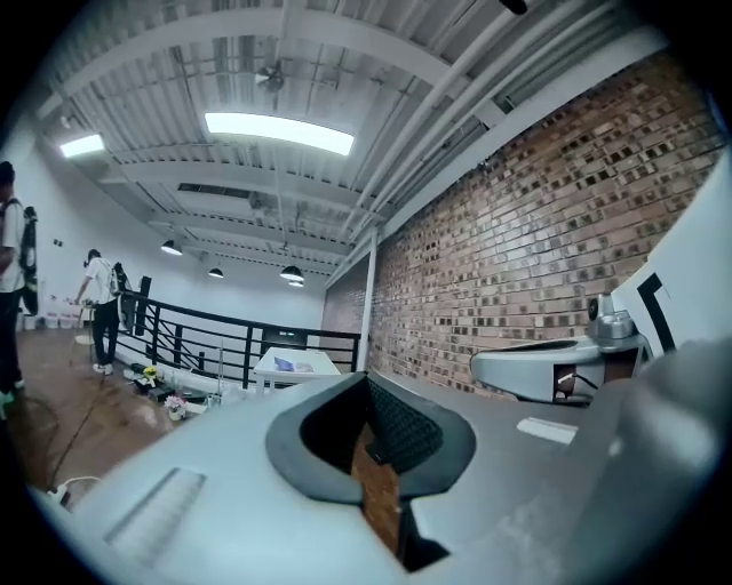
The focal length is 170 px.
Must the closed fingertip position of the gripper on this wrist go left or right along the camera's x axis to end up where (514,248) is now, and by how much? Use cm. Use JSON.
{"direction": "right", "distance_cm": 81.6}

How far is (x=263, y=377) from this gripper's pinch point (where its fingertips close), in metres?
1.175

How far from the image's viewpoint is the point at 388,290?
2144mm

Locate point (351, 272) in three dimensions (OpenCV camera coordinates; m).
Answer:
(-0.340, -0.428, 4.013)

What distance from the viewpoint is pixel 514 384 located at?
0.085 metres

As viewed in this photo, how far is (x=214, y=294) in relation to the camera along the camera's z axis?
5154 millimetres

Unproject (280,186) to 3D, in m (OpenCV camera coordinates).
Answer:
(-1.133, -1.383, 1.959)

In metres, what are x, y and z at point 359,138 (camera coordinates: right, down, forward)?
(-0.071, -1.649, 1.516)

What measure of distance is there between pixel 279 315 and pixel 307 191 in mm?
5155

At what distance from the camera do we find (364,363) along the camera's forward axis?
2164 millimetres

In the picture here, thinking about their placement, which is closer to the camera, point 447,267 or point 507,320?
point 507,320

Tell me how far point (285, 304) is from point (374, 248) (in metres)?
4.996

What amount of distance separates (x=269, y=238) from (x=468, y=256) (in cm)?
399.0

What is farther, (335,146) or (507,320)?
(335,146)

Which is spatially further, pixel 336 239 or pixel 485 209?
pixel 336 239

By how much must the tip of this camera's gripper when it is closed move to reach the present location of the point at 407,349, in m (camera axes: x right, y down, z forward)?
(0.385, 0.501, 1.458)

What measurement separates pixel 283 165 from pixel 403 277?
2.161m

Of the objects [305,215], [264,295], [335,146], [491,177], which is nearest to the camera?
[491,177]

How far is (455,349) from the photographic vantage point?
1.049 m

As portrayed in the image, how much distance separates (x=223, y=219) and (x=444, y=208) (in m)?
4.527

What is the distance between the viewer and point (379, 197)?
1.913 metres

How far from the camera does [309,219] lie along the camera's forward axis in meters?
2.865

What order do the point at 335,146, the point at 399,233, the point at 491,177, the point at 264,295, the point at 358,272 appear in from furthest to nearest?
the point at 264,295 > the point at 358,272 > the point at 399,233 > the point at 335,146 > the point at 491,177

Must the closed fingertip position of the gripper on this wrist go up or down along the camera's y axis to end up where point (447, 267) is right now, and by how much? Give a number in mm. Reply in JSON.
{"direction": "up", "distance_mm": 231}

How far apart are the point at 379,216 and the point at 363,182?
21.46 inches

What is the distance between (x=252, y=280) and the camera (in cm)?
577.6

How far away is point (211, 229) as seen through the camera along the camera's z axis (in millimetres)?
3088
